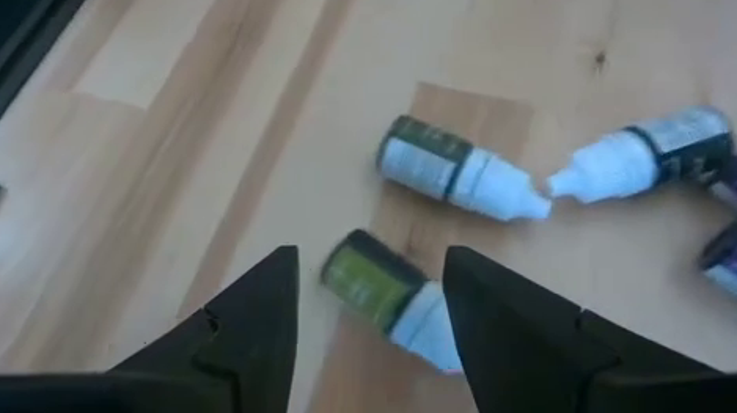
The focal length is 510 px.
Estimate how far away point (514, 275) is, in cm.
8.9
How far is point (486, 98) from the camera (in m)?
0.168
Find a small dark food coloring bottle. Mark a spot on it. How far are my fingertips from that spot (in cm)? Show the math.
Where the fingertips would meet: at (373, 265), depth ~ 10.9 cm
Small dark food coloring bottle: at (382, 286), depth ~ 12.4 cm
Forward = object depth - fingertip depth = 12.4 - 10.9 = 1.5 cm
Right of the fingertips ~ 0.4 cm
Down from the fingertips ~ 0.8 cm
Straight-line distance = sqrt(forward**2 + right**2 + down**2) = sqrt(1.5**2 + 0.4**2 + 0.8**2) = 1.7 cm
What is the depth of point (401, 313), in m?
0.122
